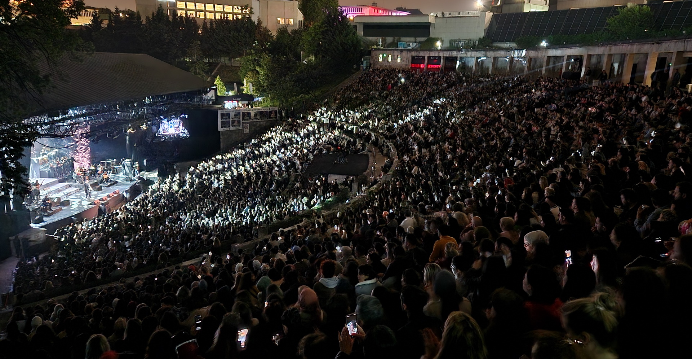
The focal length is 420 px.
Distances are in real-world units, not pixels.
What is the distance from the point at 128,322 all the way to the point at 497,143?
1124 cm

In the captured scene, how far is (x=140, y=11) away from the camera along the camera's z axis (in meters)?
67.6

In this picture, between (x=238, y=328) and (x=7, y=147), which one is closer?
(x=238, y=328)

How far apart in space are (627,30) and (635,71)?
14.4 m

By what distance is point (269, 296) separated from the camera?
14.0ft

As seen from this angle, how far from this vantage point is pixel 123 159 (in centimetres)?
3431

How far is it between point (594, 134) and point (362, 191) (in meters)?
7.60

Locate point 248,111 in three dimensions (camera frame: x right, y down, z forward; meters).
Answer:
(-8.86, -6.21, 38.25)

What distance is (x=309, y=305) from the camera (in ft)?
11.9

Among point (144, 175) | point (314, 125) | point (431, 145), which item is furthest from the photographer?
point (144, 175)

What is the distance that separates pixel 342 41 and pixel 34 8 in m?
38.6

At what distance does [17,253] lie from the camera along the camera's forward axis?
60.3 ft

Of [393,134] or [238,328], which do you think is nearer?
[238,328]

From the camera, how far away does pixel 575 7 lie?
50.8 m

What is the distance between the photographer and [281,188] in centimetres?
1802

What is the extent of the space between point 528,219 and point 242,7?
233 ft

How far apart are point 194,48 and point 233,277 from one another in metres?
53.4

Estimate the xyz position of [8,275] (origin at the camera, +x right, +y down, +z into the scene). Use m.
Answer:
(-12.98, 3.70, 16.14)

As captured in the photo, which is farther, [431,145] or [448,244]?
[431,145]

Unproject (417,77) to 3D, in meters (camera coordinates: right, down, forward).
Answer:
(5.62, -8.04, 32.94)

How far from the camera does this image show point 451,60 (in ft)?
138

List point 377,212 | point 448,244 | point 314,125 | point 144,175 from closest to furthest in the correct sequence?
point 448,244 → point 377,212 → point 314,125 → point 144,175

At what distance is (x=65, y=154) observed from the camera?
29.9 meters
